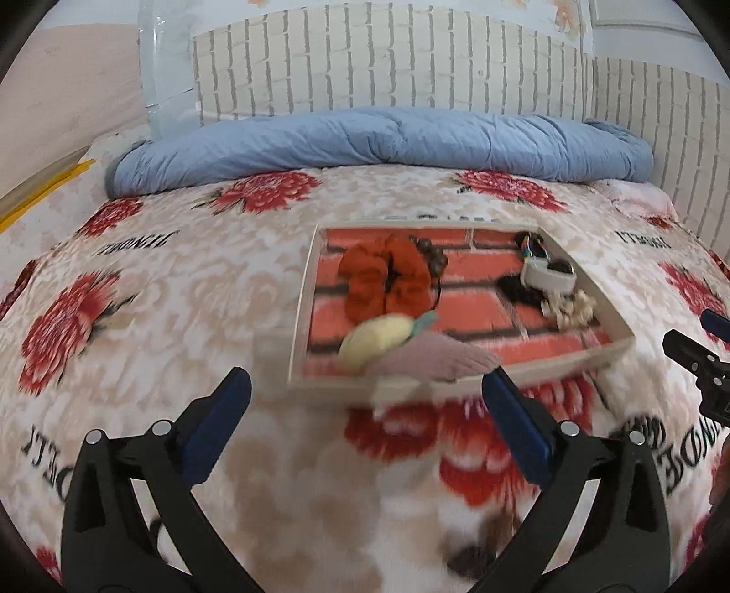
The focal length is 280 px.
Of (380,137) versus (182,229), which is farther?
(380,137)

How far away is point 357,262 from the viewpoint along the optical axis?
248mm

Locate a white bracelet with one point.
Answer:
[545,276]

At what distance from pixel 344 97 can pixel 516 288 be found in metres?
1.017

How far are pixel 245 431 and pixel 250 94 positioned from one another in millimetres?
1196

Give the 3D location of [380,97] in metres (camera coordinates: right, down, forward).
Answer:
(0.061, -0.755, 0.917)

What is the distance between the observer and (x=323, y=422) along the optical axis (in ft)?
0.606

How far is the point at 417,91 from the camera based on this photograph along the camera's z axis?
89.7 centimetres

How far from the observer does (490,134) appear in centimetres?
65.0

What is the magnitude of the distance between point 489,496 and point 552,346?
158mm

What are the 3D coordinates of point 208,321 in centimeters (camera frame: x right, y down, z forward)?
(-16.1, 3.2, 25.7)

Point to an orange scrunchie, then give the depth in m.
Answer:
[383,278], 0.246 m

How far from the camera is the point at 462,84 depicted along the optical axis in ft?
2.834

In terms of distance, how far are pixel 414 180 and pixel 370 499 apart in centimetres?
59.6

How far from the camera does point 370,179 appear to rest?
0.592 metres

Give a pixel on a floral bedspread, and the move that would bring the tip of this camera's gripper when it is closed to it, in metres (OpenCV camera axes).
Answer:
(151, 319), offset (-0.247, 0.000, 0.126)

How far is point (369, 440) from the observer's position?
17.3cm

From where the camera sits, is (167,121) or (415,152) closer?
(415,152)

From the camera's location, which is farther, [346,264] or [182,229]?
[182,229]

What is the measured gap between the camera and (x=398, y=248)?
0.855 ft

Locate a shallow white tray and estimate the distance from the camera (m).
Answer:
(299, 310), 0.223 m
